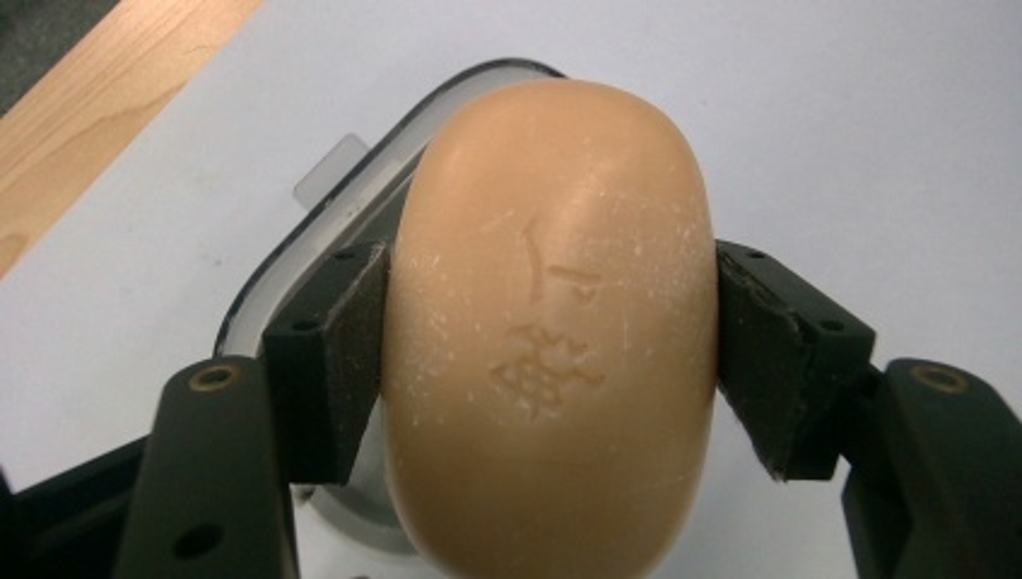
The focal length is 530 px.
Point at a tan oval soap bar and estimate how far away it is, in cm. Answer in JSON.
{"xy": [550, 322], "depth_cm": 7.9}
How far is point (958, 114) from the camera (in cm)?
19.2
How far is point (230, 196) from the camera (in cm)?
18.5
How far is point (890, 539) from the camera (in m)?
0.07
